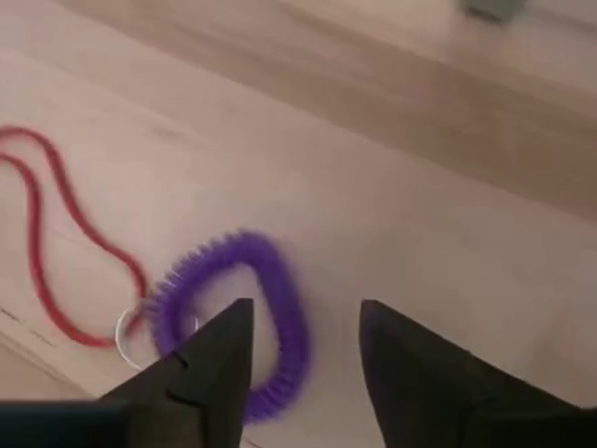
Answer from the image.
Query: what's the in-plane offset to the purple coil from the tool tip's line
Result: 0.8 inches left, 0.3 inches up.
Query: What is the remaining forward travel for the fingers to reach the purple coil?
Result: 1.0 inches.
